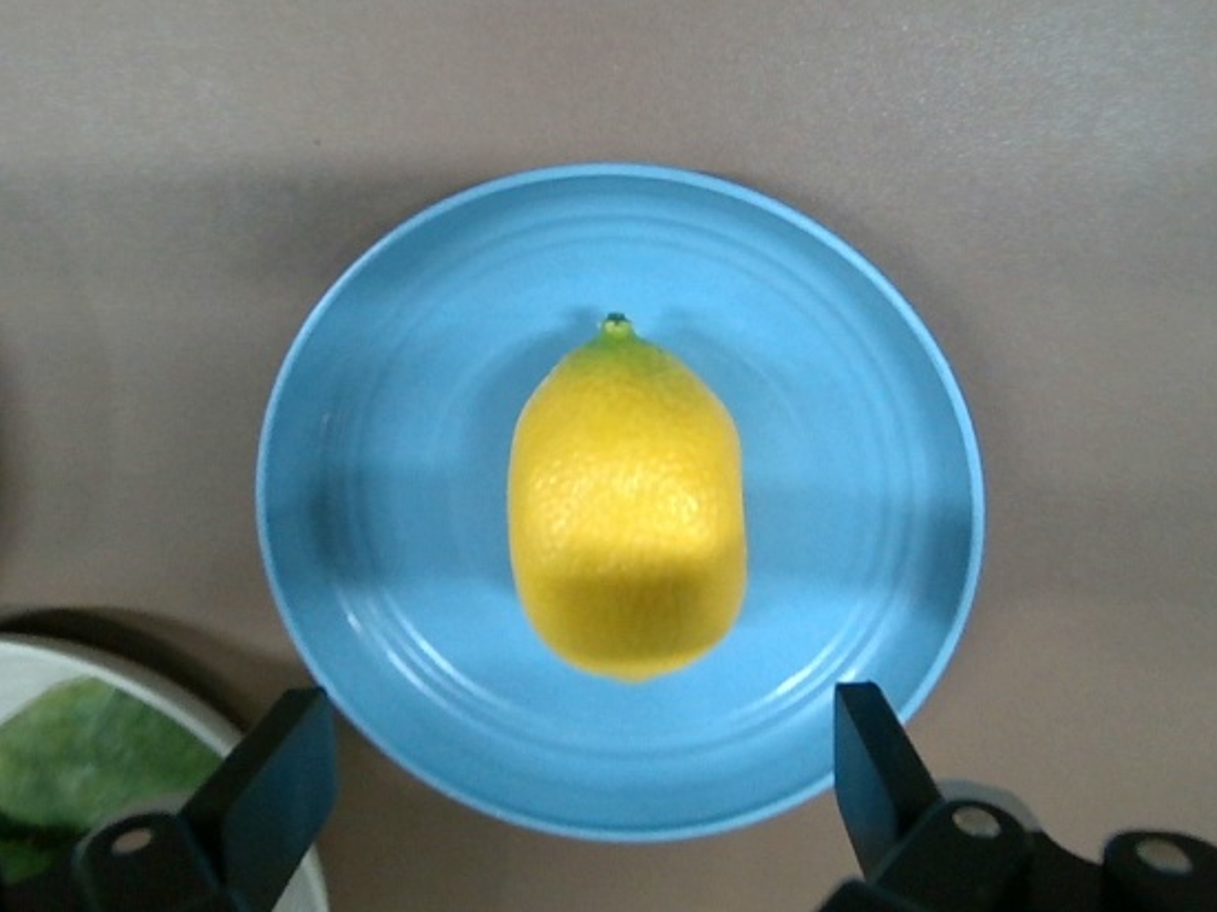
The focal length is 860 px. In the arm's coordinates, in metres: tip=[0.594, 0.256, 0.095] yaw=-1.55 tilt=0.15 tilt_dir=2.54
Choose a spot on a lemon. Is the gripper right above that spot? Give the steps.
Lemon: pixel (626, 515)
Where the gripper would land: (605, 611)
Gap right in the image ≈ 0.005 m
Gap up in the image ≈ 0.023 m
Image right, in the arm's axes = (cos(yaw), sin(yaw)) = (cos(-1.55), sin(-1.55)) = (0.021, -1.000)
Image up, in the arm's axes = (-sin(yaw), cos(yaw)) = (1.000, 0.021)
Move = gap right · image right + gap up · image up = 0.005 · (0.021, -1.000) + 0.023 · (1.000, 0.021) = (0.023, -0.005) m
New position = tip + move = (0.594, 0.256) + (0.023, -0.005) = (0.617, 0.251) m
Distance to move = √(0.023² + (-0.005)²) = 0.024 m
Lined up (within 0.02 m)? 0.024 ≥ 0.02, so no
